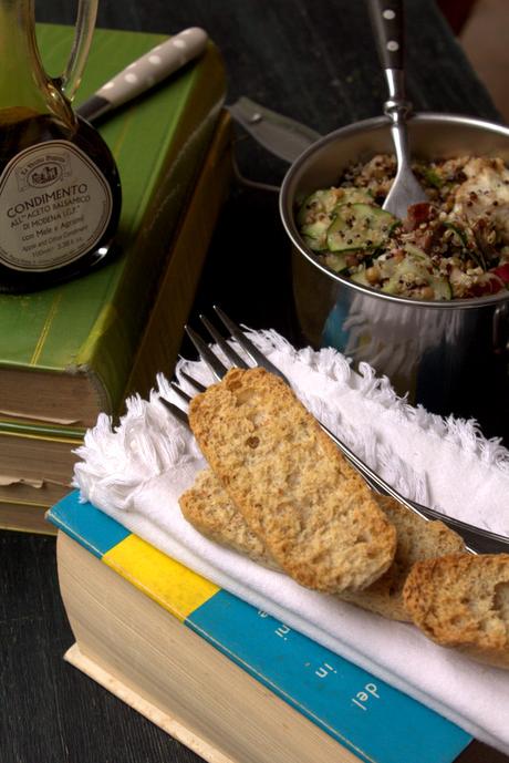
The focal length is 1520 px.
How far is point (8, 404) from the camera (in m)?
0.631
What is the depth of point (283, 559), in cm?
53.3
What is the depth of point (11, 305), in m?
0.637
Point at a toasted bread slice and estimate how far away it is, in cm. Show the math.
Pixel: (374, 596)
Edges: (182, 509), (463, 549)
Span in pixels = √((463 - 182)² + (549 - 509)²) = 284 px
True span ≈ 10.3 cm
Distance from the camera = focal length · true span / span in pixels = 1520 · 10.3 / 284 = 55.1 cm
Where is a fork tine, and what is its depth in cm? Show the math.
Pixel: (249, 346)
Edges: (213, 306), (289, 385)
Span in pixels = √((289 - 213)² + (385 - 306)²) = 110 px
True span ≈ 4.5 cm
Distance from the camera = focal length · true span / span in pixels = 1520 · 4.5 / 110 = 62.2 cm
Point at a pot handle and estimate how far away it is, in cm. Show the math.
Pixel: (273, 130)
Edges: (229, 105), (308, 147)
Span in pixels = √((308 - 229)² + (147 - 105)²) = 89 px
True span ≈ 4.7 cm
Distance from the camera = focal length · true span / span in pixels = 1520 · 4.7 / 89 = 80.3 cm
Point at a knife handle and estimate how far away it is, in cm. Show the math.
Pixel: (154, 66)
Edges: (104, 99), (206, 32)
Span in pixels = √((206 - 104)² + (99 - 32)²) = 122 px
True span ≈ 5.9 cm
Distance from the camera = focal length · true span / span in pixels = 1520 · 5.9 / 122 = 73.5 cm
